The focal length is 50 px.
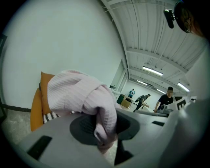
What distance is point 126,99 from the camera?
2.98m

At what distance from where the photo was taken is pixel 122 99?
9.449 feet

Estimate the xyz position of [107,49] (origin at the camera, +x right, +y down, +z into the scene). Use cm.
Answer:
(7.2, -99.0, 124.4)

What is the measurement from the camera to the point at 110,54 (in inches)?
55.72

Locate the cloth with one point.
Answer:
[82, 95]

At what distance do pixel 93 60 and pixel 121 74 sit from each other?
8.953 ft

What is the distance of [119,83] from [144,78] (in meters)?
2.50

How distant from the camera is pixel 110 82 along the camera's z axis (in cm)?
208.2

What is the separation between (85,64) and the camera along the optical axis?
3.132ft

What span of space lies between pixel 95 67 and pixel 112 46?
913mm

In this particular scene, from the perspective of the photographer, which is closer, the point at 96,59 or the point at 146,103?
the point at 96,59

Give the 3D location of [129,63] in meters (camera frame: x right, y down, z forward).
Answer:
(1.605, -1.343, 2.966)

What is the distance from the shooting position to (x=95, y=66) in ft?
3.88

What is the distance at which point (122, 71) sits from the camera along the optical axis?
10.600ft

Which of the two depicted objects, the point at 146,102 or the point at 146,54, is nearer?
the point at 146,54

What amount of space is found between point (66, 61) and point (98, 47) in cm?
77.6

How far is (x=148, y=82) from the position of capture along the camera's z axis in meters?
3.64
